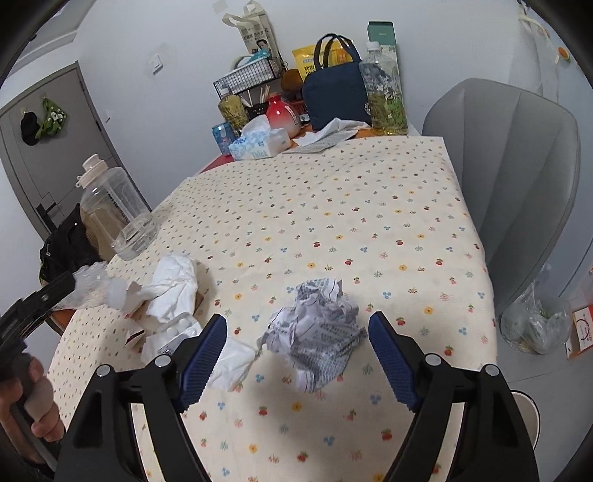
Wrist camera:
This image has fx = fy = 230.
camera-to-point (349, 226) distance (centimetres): 25.7
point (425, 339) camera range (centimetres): 14.2
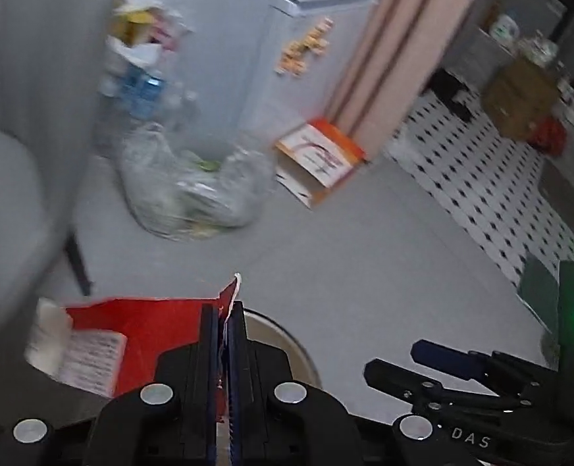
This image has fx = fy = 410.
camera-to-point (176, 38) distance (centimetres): 94.9
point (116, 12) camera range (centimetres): 31.1
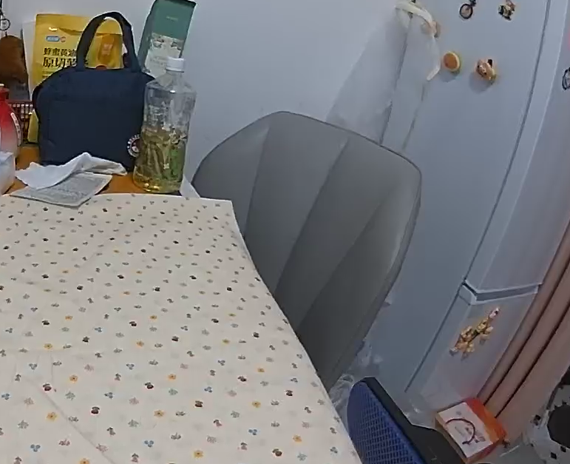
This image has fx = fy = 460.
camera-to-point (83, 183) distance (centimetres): 70.6
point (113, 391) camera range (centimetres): 34.8
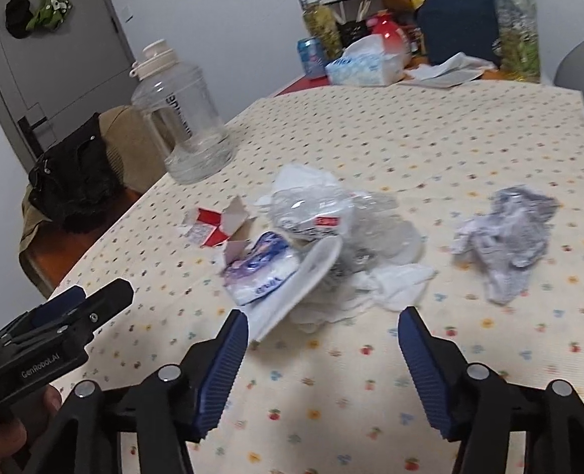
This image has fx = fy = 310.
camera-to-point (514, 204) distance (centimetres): 15.2
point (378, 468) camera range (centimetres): 12.7
